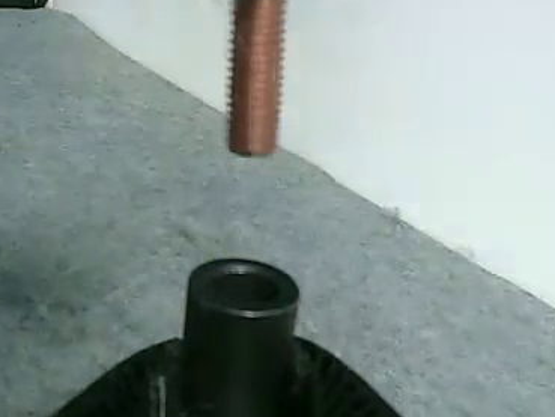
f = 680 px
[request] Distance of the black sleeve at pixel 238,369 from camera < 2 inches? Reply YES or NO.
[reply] NO
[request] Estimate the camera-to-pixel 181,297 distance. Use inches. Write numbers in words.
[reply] fourteen inches
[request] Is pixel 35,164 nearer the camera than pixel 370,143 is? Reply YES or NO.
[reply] YES
